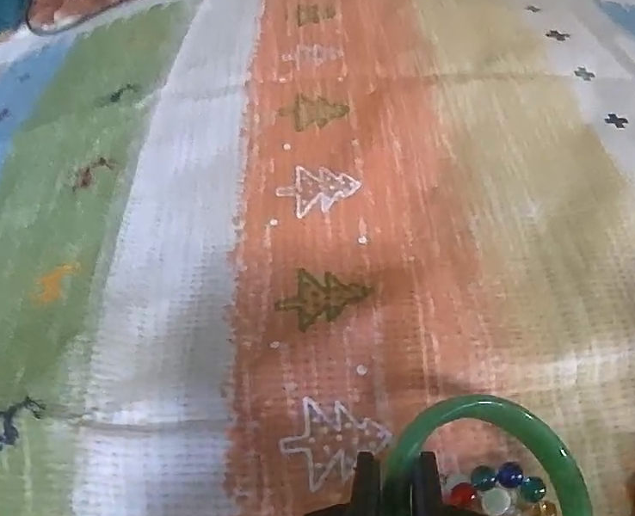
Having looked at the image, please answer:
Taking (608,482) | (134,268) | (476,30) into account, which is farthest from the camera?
(476,30)

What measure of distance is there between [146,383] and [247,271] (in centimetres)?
6.8

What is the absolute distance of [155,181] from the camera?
0.286m

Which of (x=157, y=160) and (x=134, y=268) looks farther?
(x=157, y=160)

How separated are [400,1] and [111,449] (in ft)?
1.293

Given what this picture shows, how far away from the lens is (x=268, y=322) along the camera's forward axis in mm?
222

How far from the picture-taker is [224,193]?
27.4cm

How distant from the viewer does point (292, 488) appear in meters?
0.178

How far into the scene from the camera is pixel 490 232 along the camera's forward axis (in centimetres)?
24.1

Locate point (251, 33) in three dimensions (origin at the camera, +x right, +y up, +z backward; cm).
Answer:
(-5.5, 17.5, -38.2)

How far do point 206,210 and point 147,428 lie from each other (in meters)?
0.116

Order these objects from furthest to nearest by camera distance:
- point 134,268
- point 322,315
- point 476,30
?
1. point 476,30
2. point 134,268
3. point 322,315

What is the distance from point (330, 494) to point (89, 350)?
0.124 meters

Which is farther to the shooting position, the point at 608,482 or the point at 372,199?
the point at 372,199

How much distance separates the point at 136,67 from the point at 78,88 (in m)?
0.050

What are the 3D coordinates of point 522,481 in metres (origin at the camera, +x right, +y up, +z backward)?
(0.071, -0.077, -0.162)

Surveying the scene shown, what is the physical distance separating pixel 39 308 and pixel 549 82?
0.335 metres

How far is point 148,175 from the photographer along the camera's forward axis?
290 millimetres

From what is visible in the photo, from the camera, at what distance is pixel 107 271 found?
24.9cm

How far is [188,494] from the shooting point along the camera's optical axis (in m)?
0.178

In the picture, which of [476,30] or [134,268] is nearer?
[134,268]

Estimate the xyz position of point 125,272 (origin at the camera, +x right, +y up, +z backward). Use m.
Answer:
(-0.094, -0.004, -0.247)

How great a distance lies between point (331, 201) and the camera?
10.38 inches
